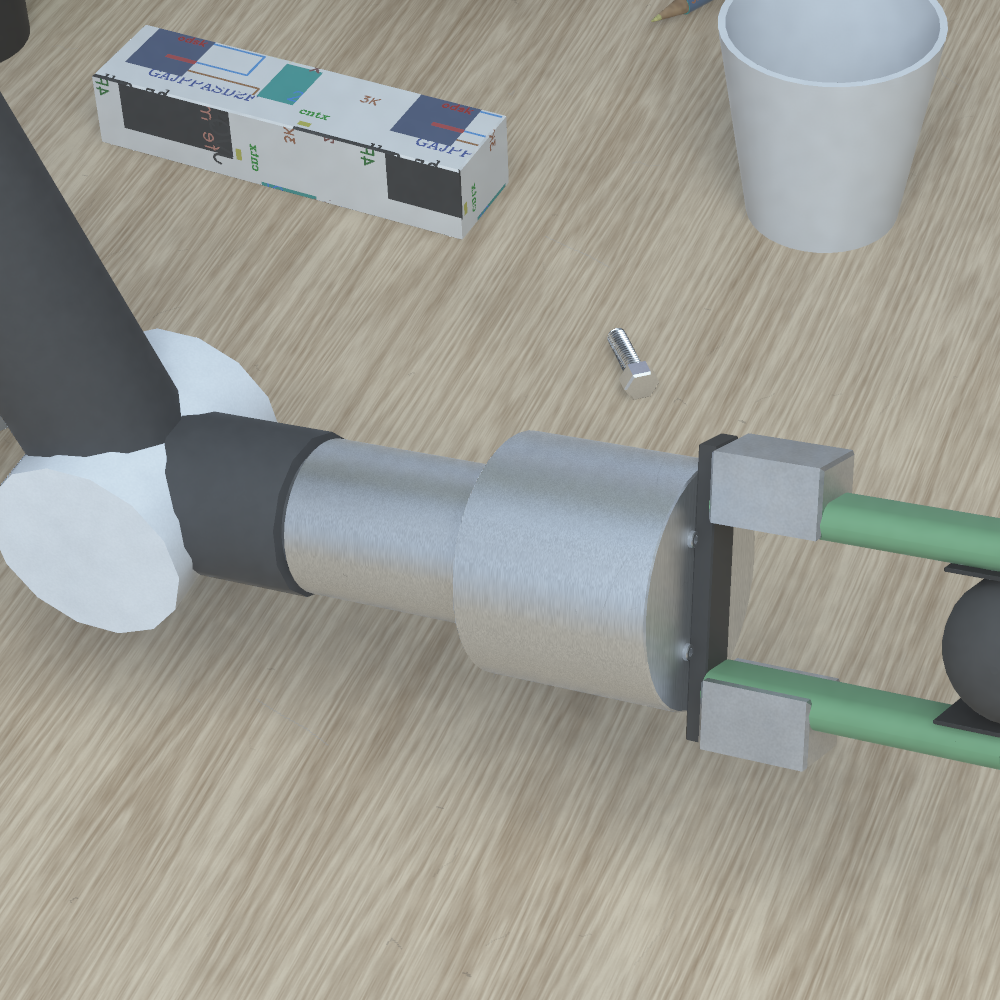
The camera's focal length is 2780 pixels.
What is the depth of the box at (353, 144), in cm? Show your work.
Actual size ≈ 18.4 cm
Edge pixels: (92, 78), (507, 183)
Size in the image = √((507 − 92)² + (183 − 78)²) = 428 px
Depth = focal length × actual size / size in the image = 2780 × 18.4 / 428 = 119.5 cm
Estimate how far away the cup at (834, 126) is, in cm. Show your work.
Actual size ≈ 7.4 cm
Edge pixels: (733, 126), (921, 126)
Size in the image = 921 − 733 = 188 px
Depth = focal length × actual size / size in the image = 2780 × 7.4 / 188 = 109.4 cm
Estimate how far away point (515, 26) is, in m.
1.27
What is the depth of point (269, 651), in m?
0.97
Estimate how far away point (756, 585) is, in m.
0.99
